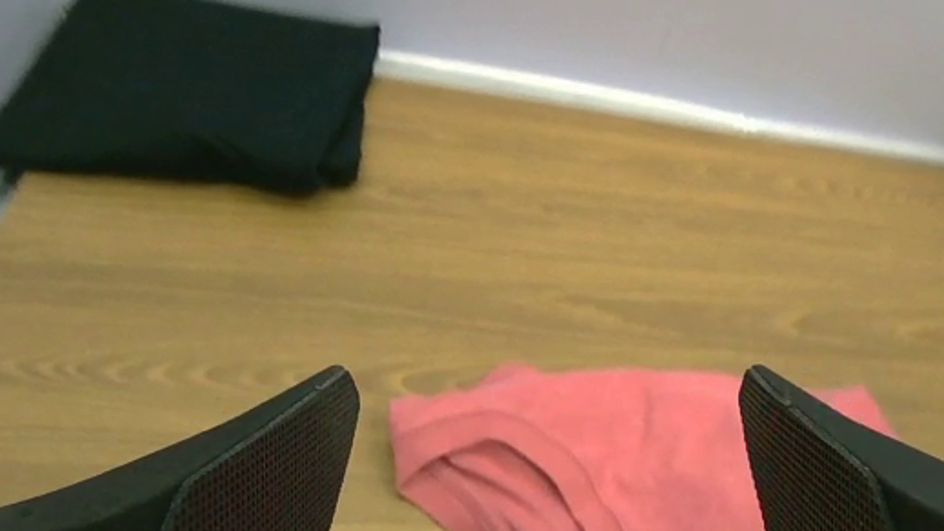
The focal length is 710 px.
Quick one: lateral offset from the jaws to the coral cloth at (x=612, y=475)? 30 millimetres to the right.
How far past the fingertips, in the pointing direction, is the coral cloth at (x=612, y=475)? About 112 millimetres.
